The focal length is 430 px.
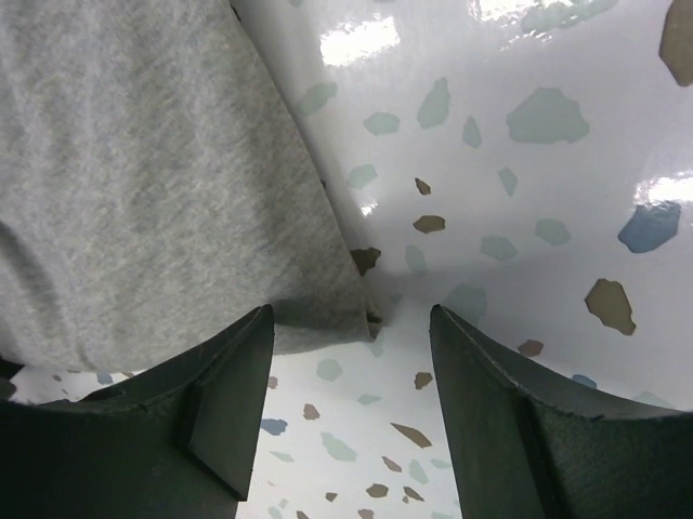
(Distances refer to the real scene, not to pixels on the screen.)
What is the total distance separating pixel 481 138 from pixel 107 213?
13.0 centimetres

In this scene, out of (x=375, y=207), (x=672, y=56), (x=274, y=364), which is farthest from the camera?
(x=274, y=364)

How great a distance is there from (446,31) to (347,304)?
0.292 feet

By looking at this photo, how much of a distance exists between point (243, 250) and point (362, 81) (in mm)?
66

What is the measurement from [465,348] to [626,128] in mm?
69

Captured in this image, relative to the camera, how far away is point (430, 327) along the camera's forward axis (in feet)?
0.510

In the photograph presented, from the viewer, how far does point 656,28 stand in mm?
97

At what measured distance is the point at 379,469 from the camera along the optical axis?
19.9 cm

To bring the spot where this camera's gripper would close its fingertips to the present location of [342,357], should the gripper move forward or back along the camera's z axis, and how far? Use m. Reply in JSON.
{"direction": "forward", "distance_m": 0.031}

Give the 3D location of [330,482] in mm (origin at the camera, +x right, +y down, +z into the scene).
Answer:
(-13, 113, 220)

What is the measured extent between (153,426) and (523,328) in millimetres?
116

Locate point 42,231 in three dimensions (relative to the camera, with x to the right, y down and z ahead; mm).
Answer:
(-138, -15, 185)

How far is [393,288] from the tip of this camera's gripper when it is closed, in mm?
19

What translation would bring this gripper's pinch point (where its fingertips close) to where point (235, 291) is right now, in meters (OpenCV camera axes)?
(-0.041, -0.009, 0.002)

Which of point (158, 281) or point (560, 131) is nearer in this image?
point (560, 131)

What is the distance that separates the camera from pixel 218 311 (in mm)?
159

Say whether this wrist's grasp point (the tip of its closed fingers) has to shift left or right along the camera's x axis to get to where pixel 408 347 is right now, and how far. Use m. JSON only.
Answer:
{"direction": "right", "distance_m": 0.022}

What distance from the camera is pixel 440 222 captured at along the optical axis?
0.451ft

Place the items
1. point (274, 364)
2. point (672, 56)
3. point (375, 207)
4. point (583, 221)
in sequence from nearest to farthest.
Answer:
point (672, 56)
point (583, 221)
point (375, 207)
point (274, 364)

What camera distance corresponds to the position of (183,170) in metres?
0.136

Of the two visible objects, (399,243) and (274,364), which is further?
(274,364)

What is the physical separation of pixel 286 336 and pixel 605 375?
4.30 inches

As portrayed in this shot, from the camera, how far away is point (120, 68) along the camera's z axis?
129mm

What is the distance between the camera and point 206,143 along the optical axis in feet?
0.427

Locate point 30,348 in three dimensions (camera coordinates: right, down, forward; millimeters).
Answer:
(-192, 49, 248)

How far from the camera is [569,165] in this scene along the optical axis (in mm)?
115

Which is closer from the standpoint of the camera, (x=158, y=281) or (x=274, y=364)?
(x=158, y=281)
